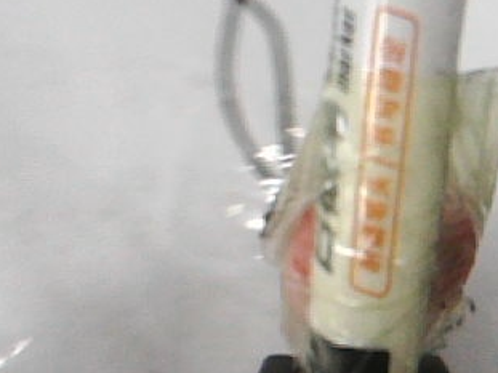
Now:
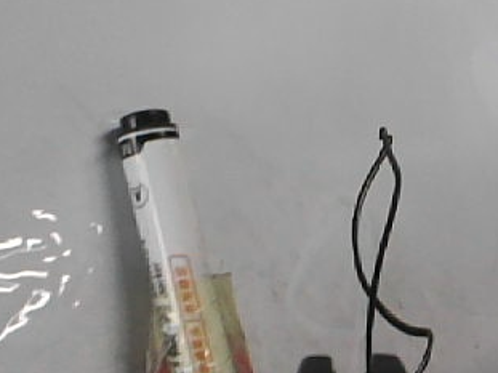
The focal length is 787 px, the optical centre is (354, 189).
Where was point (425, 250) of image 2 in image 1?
hidden
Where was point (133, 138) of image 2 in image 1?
out of view
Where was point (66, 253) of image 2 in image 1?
out of view
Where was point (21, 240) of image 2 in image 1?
out of view
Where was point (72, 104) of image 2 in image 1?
out of view
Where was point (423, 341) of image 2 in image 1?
hidden
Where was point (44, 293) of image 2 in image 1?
out of view
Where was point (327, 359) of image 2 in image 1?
on the gripper
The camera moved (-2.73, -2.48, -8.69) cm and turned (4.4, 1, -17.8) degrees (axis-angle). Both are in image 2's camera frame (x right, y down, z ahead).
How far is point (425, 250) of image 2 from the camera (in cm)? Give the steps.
Match in image 1: hidden, so can't triangulate
Depth by eye ~ 29.0 cm
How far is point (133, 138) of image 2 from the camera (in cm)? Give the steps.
Match in image 1: out of view, so can't triangulate
Depth by eye ~ 20.0 cm
